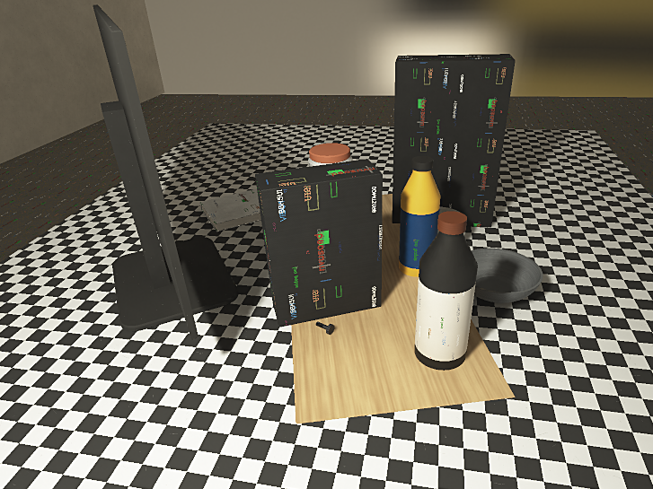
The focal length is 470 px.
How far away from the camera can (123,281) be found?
2.494ft

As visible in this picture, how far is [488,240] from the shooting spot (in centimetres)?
82.9

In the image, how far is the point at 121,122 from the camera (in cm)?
61.6

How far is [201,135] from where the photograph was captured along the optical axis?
1.475 meters

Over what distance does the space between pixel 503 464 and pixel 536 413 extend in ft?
0.265

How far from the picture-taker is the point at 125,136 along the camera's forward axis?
62.5 cm

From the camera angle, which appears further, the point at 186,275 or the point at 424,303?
the point at 186,275

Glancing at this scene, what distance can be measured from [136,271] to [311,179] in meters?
0.379

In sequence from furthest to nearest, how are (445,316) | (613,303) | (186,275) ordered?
(186,275)
(613,303)
(445,316)

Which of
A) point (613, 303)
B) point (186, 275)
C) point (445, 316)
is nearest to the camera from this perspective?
point (445, 316)

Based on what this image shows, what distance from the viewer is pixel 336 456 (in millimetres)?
475

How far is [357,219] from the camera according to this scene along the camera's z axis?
602 millimetres

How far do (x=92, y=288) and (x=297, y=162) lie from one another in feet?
2.007

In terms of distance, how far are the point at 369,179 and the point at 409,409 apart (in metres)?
0.272

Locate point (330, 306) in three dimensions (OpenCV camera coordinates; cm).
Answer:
(0.5, 8.6, 65.8)

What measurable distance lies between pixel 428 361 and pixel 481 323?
11.7cm

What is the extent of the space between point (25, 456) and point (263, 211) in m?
0.359

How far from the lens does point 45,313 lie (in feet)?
2.340

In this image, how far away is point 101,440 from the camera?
0.509m

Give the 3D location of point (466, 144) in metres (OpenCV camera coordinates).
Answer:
(0.239, -0.171, 0.803)

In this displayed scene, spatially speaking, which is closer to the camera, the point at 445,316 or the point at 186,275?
the point at 445,316

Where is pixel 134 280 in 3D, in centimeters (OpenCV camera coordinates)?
(-30.4, 5.7, 76.1)

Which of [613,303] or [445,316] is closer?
[445,316]
